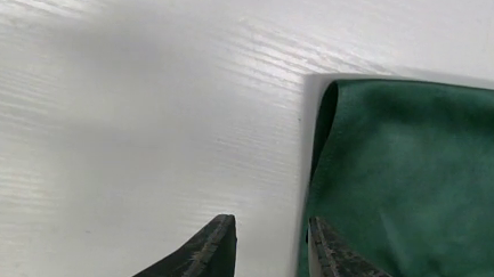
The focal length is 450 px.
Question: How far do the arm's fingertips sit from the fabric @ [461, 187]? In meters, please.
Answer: 0.217 m away.

